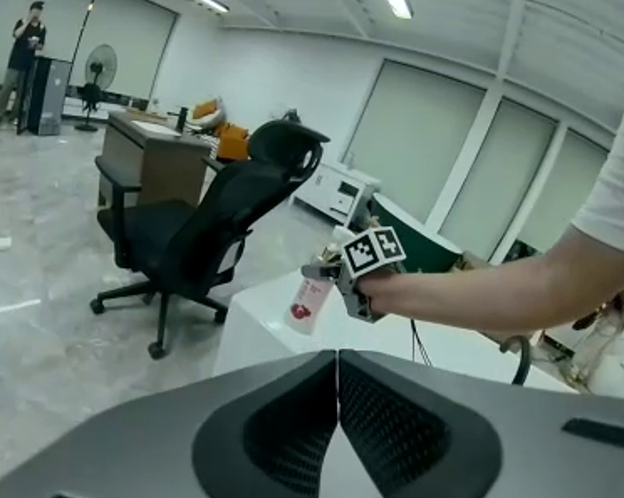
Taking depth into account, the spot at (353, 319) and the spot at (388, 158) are 3.04 metres apart.
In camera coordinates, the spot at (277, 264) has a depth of 2.04 metres.
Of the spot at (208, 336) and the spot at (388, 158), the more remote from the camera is the spot at (388, 158).
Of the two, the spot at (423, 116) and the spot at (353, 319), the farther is the spot at (423, 116).
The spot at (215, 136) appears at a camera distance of 4.33 metres.
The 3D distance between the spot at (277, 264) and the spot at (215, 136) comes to 3.52 metres.
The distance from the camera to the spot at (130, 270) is 1.34 metres.
